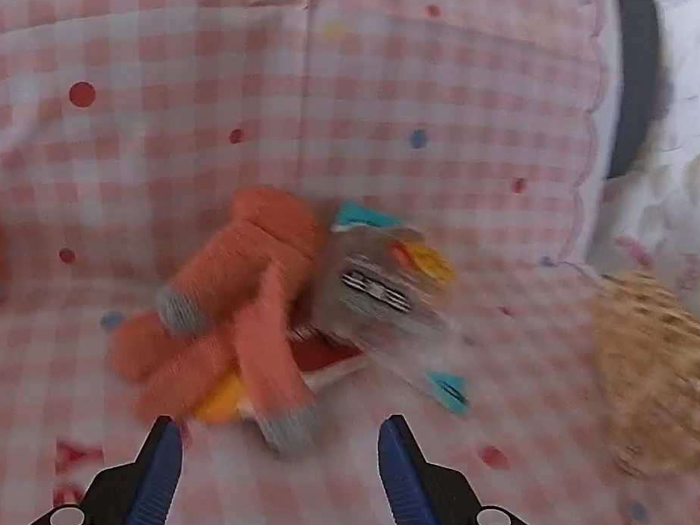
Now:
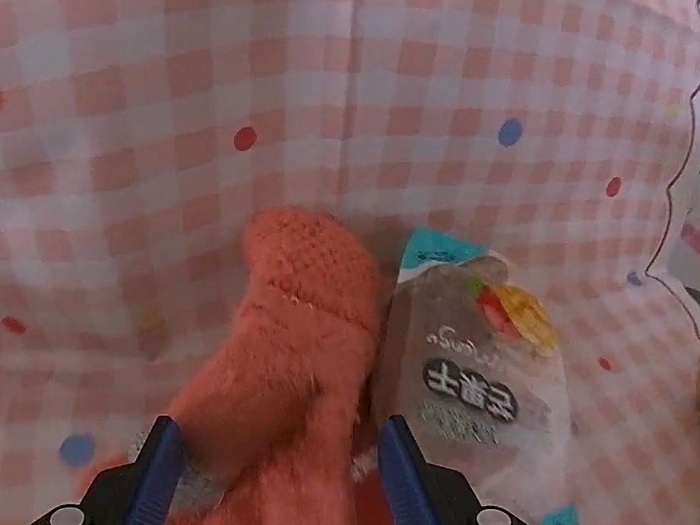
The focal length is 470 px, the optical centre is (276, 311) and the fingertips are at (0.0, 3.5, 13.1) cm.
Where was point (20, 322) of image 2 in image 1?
[73, 252]
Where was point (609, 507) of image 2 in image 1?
[496, 392]
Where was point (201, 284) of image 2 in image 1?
[201, 232]
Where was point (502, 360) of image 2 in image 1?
[402, 280]
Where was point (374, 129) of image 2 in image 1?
[319, 134]
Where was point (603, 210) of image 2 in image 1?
[509, 202]
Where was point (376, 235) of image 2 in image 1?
[323, 208]
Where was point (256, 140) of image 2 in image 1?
[243, 138]
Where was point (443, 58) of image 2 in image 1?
[365, 88]
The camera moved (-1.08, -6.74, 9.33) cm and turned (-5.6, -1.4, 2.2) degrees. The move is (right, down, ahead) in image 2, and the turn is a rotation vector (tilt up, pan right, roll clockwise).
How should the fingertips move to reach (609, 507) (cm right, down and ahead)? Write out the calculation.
Same point in image 1: (496, 392)
Lens distortion: too large to triangulate
Depth by eye ≈ 15.0 cm
Right of the camera ≈ 14.1 cm
Down from the camera ≈ 8.3 cm
From the fingertips = (right, down, depth) - fingertips = (14.1, 8.3, 15.0) - (0.0, 3.5, 13.1) = (14.1, 4.8, 1.9) cm
If I closed now, would that point be between the fingertips? no
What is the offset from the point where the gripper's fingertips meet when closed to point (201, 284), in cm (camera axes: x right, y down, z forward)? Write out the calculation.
Same point in image 1: (201, 232)
Lens distortion: small
With the camera's turn undone = (201, 232) rotated by (5.6, 1.4, -2.2) degrees = (207, 187)
Disparity in y = 187 - 284 = -97 px
Pixels from centre = 187 - 311 = -124 px
Depth = (focal length · move down - pixels from centre · move ahead) / disparity = (470 · (-6.74) - (-124) · 9.33) / (-97) = (-3167.8 - (-1156.92)) / (-97) = -2010.88 / (-97) = 20.7 cm
Right of the camera = (x - centre x) · depth / focal length = (201 - 276) · 20.7 / 470 = -3.3 cm
Down from the camera = (y - centre y) · depth / focal length = (284 - 311) · 20.7 / 470 = -1.2 cm
From the fingertips = (right, down, depth) - fingertips = (-3.3, -1.2, 20.7) - (0.0, 3.5, 13.1) = (-3.3, -4.7, 7.6) cm
If I closed now, would that point be between the fingertips? no
